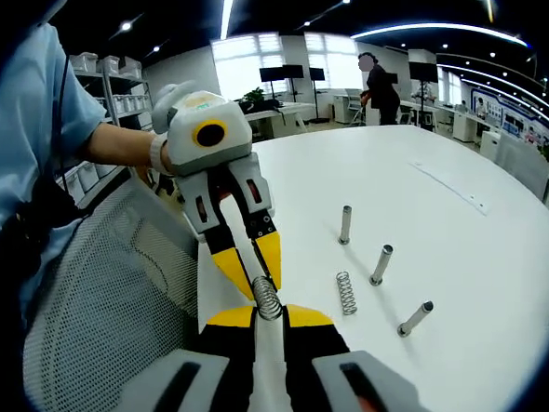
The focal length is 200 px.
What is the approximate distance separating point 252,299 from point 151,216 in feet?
0.77

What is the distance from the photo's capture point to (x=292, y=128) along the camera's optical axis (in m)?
2.71

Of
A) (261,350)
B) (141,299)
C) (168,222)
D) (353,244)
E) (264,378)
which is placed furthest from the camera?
(168,222)

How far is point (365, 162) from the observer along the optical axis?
502mm

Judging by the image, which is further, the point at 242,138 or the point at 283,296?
the point at 283,296

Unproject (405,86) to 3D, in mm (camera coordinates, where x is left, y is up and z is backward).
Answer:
(-3734, 3450, -3909)

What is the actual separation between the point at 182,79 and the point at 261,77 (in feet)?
6.08

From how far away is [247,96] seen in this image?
2789 mm

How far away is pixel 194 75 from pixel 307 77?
8.700ft

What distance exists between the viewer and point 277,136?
2.83m

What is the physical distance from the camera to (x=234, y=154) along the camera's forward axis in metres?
0.18

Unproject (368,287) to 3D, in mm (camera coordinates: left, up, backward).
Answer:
(-114, -98, -204)

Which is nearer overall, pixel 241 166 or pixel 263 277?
pixel 263 277

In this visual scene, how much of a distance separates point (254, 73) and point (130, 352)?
16.076 feet

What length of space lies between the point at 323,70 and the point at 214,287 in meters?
5.07

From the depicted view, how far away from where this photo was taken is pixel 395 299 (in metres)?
0.18

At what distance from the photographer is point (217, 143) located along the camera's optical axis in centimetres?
15.3

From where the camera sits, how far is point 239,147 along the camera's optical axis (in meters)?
0.17

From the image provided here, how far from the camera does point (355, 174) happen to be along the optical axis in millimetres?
446

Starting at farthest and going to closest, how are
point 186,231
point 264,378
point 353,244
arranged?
1. point 186,231
2. point 353,244
3. point 264,378

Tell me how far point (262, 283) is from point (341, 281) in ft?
0.41

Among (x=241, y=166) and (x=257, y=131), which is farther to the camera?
(x=257, y=131)

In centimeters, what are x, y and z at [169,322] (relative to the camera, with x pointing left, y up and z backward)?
(14.3, -15.8, -20.6)
